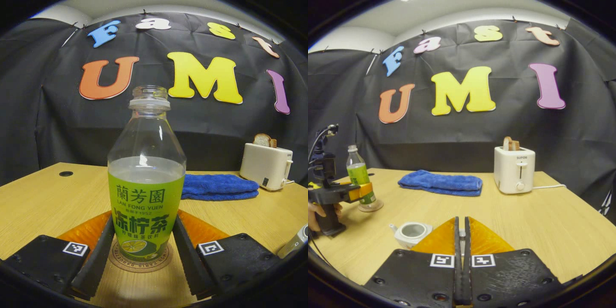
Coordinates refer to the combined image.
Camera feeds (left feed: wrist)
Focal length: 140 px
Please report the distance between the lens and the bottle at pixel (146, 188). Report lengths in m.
0.082 m
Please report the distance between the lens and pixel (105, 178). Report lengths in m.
0.404 m
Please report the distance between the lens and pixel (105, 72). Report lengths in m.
0.489 m
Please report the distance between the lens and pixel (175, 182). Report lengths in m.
0.090 m
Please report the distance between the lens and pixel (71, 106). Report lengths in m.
0.503 m
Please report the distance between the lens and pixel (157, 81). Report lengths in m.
0.482 m
